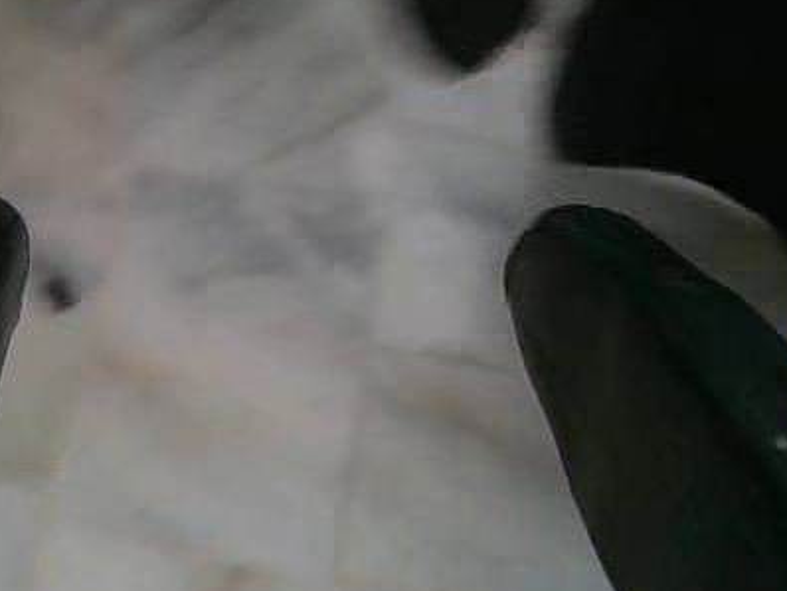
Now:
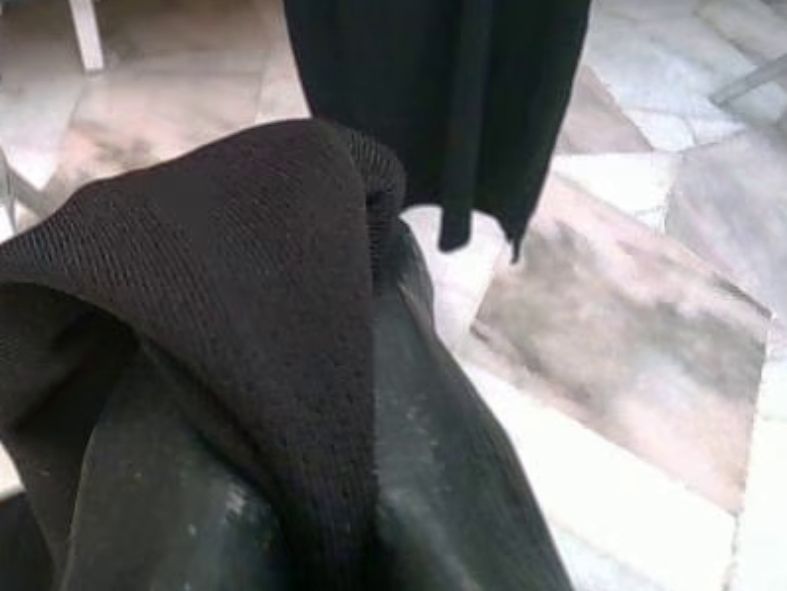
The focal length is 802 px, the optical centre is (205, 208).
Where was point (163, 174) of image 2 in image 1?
on the gripper
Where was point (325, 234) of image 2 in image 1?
on the gripper
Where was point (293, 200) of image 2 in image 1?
on the gripper
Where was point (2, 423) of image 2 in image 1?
on the gripper
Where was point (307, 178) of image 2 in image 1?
on the gripper
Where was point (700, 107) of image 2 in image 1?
out of view
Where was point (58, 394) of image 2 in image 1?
on the gripper
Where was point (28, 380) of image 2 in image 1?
on the gripper
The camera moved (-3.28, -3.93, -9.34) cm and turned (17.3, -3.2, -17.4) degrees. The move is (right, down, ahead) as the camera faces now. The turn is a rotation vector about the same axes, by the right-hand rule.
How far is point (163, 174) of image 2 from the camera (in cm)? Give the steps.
Same point in image 1: it moves with the camera, so can't triangulate
Estimated depth ~ 7.9 cm
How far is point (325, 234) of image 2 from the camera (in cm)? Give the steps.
Same point in image 1: it moves with the camera, so can't triangulate
Estimated depth ~ 6.9 cm
